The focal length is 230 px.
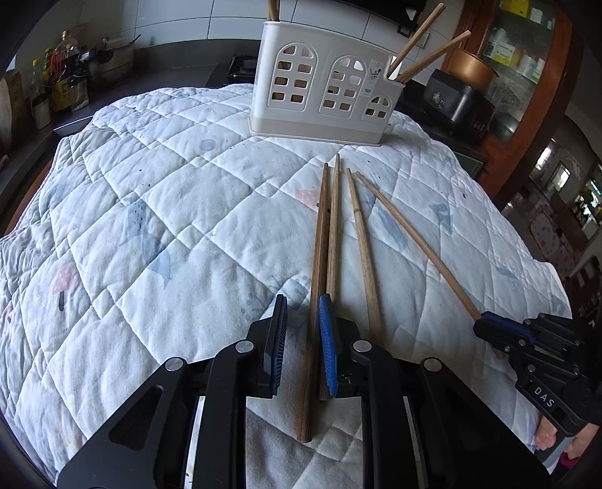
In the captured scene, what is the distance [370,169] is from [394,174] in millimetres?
38

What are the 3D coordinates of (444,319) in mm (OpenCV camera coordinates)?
(107, 57, 146)

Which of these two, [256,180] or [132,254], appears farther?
[256,180]

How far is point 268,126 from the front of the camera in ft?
0.825

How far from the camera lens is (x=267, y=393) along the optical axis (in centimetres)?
6.5

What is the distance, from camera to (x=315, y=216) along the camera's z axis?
0.184 metres

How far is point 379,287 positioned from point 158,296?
5.58 inches

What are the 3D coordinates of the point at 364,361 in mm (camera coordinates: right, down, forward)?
(21, 41, 71)

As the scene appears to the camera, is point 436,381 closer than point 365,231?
Yes

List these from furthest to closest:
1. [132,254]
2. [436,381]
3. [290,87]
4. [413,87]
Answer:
[413,87], [290,87], [132,254], [436,381]

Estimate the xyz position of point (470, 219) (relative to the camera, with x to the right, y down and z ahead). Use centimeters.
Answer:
(22.3, -3.2, 25.2)

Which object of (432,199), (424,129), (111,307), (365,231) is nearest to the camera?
(111,307)

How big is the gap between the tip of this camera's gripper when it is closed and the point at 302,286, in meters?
0.014

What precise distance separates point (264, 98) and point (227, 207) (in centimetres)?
14.7

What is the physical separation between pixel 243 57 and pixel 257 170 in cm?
68.9

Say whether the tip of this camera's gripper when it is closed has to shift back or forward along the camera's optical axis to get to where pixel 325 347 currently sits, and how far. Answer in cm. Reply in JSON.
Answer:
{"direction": "back", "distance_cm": 4.5}

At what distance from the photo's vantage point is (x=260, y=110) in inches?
9.22

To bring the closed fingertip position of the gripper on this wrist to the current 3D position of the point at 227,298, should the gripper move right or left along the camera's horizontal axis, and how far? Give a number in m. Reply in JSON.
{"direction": "left", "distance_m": 0.044}

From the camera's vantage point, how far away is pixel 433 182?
0.943 ft

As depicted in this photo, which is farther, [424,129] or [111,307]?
[424,129]

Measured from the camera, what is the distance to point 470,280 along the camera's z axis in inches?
7.11

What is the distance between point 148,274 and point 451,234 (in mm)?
280

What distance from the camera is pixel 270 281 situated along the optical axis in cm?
13.9

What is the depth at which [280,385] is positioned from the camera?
0.101m

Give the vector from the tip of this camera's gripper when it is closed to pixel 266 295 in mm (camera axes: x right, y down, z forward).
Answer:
(-21, -5, 2)

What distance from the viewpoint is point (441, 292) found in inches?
6.39

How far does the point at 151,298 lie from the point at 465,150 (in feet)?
3.306
